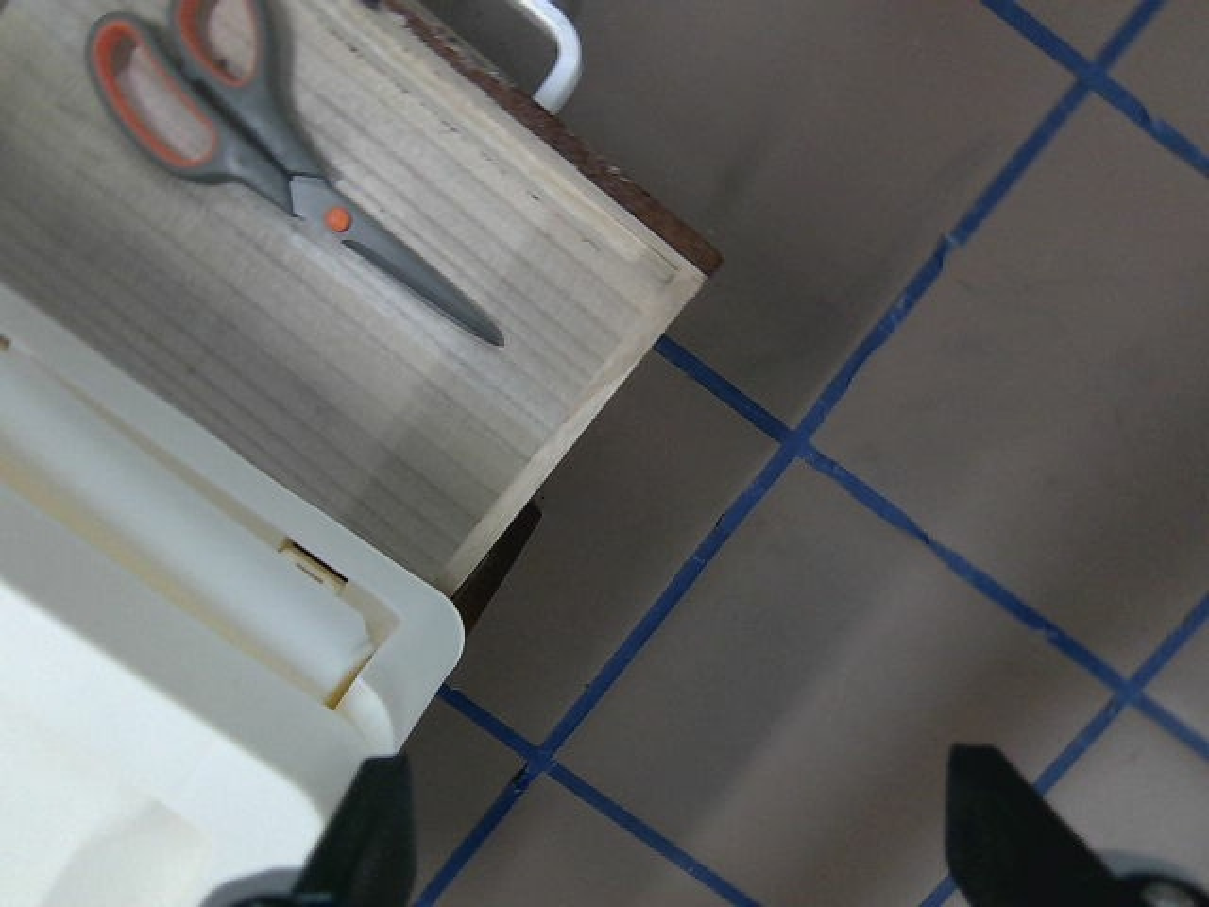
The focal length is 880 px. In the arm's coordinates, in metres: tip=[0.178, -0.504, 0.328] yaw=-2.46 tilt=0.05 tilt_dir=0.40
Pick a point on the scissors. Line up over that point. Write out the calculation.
Scissors: at (254, 150)
Spot straight below the gripper: (662, 499)
Error right in the picture ≈ -0.160 m
Error up in the picture ≈ 0.163 m
Picture right, in the arm's axes = (cos(yaw), sin(yaw)) = (cos(-2.46), sin(-2.46)) = (-0.777, -0.630)
Picture up, in the arm's axes = (-sin(yaw), cos(yaw)) = (0.630, -0.777)
Move = error right × picture right + error up × picture up = -0.160 × (-0.777, -0.630) + 0.163 × (0.630, -0.777) = (0.227, -0.026) m
Goal = tip + move = (0.178, -0.504) + (0.227, -0.026) = (0.405, -0.530) m
Length of the move = √(0.227² + (-0.026)²) = 0.228 m
Lined up already (within 0.02 m)? 0.228 ≥ 0.02, so no
